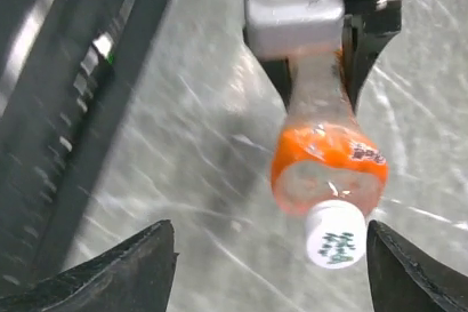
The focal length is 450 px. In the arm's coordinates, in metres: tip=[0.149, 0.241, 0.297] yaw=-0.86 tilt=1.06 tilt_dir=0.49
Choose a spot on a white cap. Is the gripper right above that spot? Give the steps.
White cap: at (336, 222)
Where the gripper would land: (167, 239)
Gap right in the picture ~ 0.041 m
Gap up in the picture ~ 0.006 m
Picture right, in the arm's axes = (cos(yaw), sin(yaw)) = (cos(-0.86), sin(-0.86)) = (0.652, -0.758)
Picture up, in the arm's axes = (-sin(yaw), cos(yaw)) = (0.758, 0.652)
Move = gap right * picture right + gap up * picture up = 0.041 * (0.652, -0.758) + 0.006 * (0.758, 0.652) = (0.031, -0.027) m
New position = tip + move = (0.149, 0.241) + (0.031, -0.027) = (0.180, 0.214) m
Distance to move = sqrt(0.031**2 + (-0.027)**2) = 0.041 m
Lined up (within 0.02 m)? 0.041 >= 0.02, so no
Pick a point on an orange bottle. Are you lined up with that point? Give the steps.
Orange bottle: at (328, 168)
Where the gripper would land: (167, 239)
Gap right in the picture ~ 0.051 m
Gap up in the picture ~ 0.034 m
Picture right, in the arm's axes = (cos(yaw), sin(yaw)) = (cos(-0.86), sin(-0.86)) = (0.652, -0.758)
Picture up, in the arm's axes = (-sin(yaw), cos(yaw)) = (0.758, 0.652)
Move = gap right * picture right + gap up * picture up = 0.051 * (0.652, -0.758) + 0.034 * (0.758, 0.652) = (0.059, -0.016) m
New position = tip + move = (0.149, 0.241) + (0.059, -0.016) = (0.208, 0.225) m
Distance to move = sqrt(0.059**2 + (-0.016)**2) = 0.061 m
Lined up (within 0.02 m)? 0.061 >= 0.02, so no
